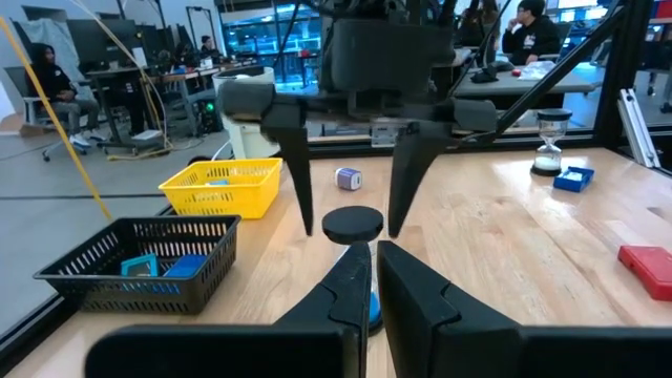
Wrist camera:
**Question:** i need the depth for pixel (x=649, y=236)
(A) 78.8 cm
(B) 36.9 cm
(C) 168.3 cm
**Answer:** B

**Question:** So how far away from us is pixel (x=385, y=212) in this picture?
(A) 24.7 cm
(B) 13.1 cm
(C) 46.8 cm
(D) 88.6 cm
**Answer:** C

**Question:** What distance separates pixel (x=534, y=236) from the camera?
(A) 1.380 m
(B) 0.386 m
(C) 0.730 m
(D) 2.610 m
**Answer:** B

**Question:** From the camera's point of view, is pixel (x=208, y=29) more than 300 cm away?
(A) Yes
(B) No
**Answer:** A

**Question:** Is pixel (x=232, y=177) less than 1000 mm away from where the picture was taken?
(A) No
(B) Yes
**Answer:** B

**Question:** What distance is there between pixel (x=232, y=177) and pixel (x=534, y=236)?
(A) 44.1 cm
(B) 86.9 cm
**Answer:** A

